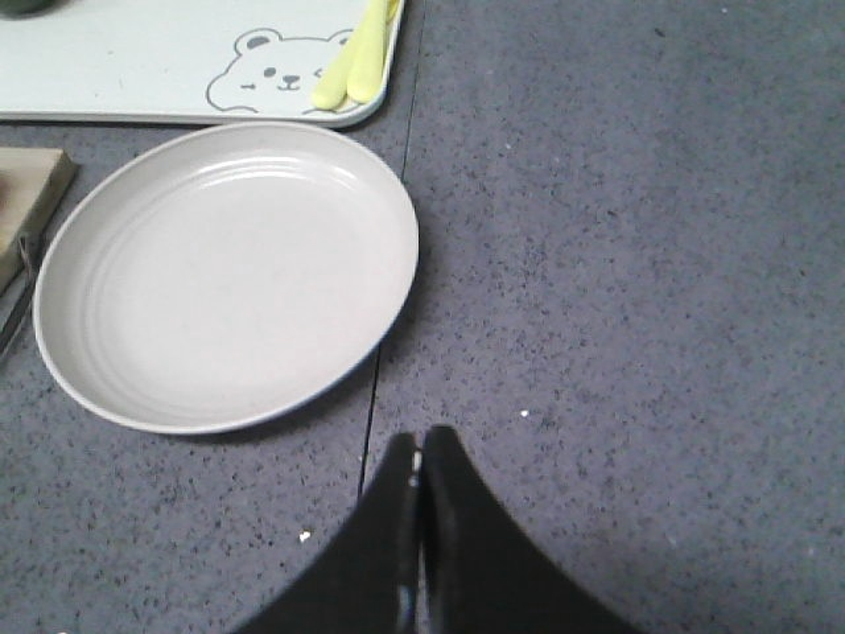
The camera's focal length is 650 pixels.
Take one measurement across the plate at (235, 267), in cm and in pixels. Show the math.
True span ≈ 19.3 cm
Edges: (47, 367), (403, 189)
Span in pixels = √((403 − 47)² + (367 − 189)²) = 398 px
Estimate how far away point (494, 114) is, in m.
0.425
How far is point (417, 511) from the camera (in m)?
0.087
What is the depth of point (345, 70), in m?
0.447
